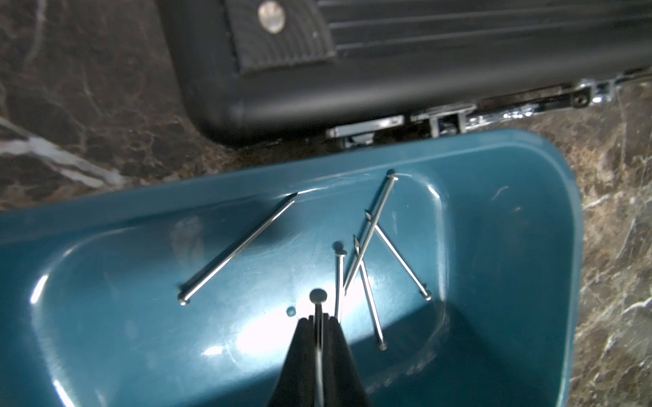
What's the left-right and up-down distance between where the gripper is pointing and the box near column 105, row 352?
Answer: Just 102mm to the left and 22mm down.
